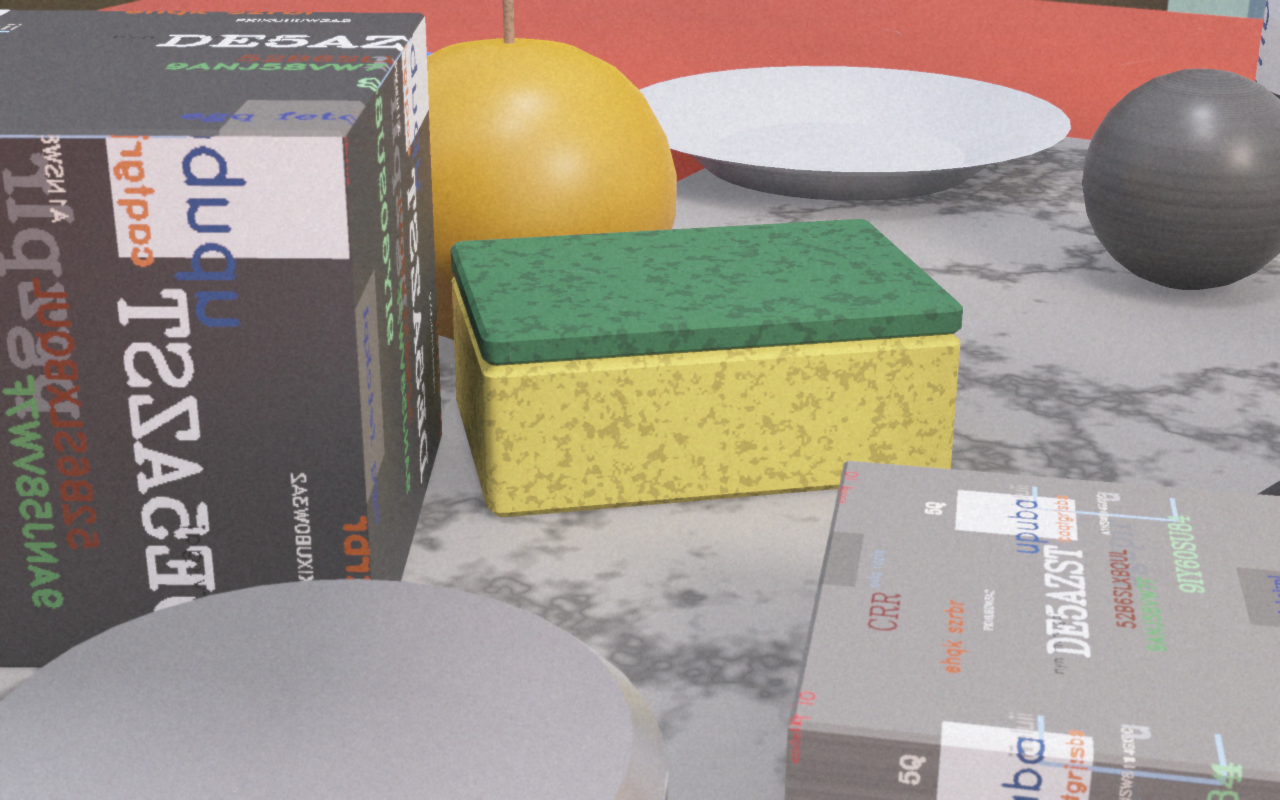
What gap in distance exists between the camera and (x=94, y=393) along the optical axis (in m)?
0.27

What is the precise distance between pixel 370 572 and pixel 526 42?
16.7 centimetres

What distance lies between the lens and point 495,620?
233 mm

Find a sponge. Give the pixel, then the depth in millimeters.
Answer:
[697,363], 334 millimeters

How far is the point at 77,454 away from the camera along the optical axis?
0.27m

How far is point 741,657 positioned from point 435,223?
0.14 m

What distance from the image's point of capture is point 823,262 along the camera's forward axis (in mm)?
366

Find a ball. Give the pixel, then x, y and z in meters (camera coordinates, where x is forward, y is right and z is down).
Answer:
[1188,179], at (0.434, 0.134, -0.054)

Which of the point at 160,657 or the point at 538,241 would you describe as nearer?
the point at 160,657

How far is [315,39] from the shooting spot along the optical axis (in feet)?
1.04

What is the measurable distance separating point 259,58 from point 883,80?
1.216 ft

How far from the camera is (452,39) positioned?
77.9cm

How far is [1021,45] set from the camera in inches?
30.38

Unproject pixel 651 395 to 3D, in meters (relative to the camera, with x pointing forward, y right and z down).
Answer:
(0.335, 0.002, -0.001)

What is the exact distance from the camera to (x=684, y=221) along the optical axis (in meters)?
0.52

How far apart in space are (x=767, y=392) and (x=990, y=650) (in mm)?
110

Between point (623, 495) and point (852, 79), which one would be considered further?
point (852, 79)

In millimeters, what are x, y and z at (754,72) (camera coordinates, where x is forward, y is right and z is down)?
(638, 41, -117)

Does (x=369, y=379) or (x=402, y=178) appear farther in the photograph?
(x=402, y=178)
